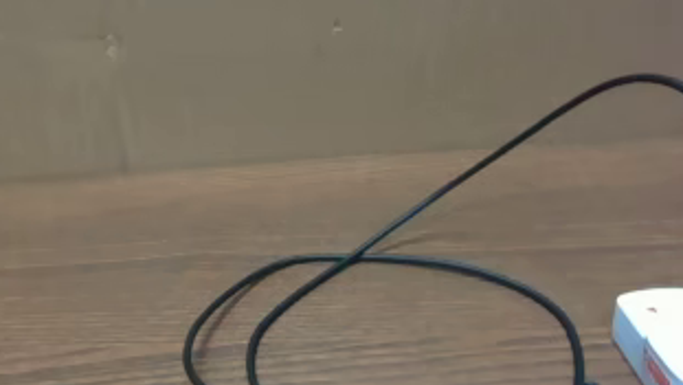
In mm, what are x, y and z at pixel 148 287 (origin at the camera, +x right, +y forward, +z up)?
(-130, 463, -63)

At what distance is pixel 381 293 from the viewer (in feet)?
1.476

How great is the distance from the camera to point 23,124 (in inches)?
24.09

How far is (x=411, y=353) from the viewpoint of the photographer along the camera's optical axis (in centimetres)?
40.0

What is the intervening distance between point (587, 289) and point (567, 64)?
235 mm

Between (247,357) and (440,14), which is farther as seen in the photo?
(440,14)

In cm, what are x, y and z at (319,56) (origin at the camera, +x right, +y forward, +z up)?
(-2.1, 60.3, 11.4)

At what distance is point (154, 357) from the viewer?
397mm

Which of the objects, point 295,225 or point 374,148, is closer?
point 295,225

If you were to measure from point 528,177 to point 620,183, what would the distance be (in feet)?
0.206

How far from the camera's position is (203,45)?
593 mm

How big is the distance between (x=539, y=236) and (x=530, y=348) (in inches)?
4.83

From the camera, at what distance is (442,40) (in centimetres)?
60.4

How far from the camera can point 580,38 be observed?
2.000ft

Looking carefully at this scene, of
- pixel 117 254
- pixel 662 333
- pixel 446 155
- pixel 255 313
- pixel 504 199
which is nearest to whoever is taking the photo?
pixel 662 333

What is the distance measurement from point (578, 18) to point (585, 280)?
0.242 metres

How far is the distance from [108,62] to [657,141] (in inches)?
18.12

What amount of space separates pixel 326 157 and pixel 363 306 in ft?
0.746

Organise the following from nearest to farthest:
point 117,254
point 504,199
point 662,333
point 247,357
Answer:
point 662,333
point 247,357
point 117,254
point 504,199

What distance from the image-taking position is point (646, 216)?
1.715 ft

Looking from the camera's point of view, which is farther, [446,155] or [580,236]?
[446,155]

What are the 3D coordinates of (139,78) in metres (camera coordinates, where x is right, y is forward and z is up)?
(-0.176, 0.601, 0.100)

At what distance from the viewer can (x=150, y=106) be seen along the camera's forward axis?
613mm
